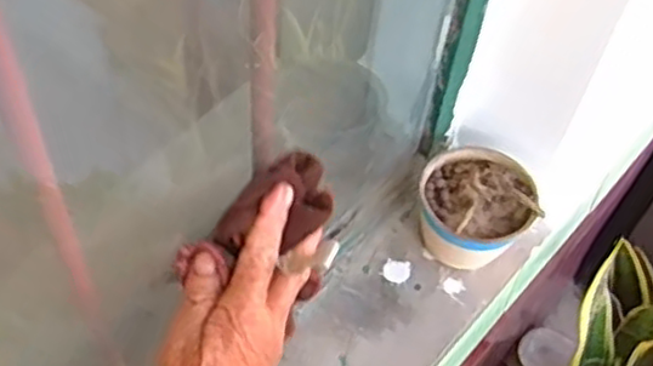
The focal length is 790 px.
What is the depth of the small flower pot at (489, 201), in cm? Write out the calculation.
Edge pixels: (418, 212), (544, 212)
True span: about 10.2 cm
Apparent span = 544 - 418 = 126 px
Depth = focal length * true span / apparent span = 790 * 10.2 / 126 = 64.0 cm
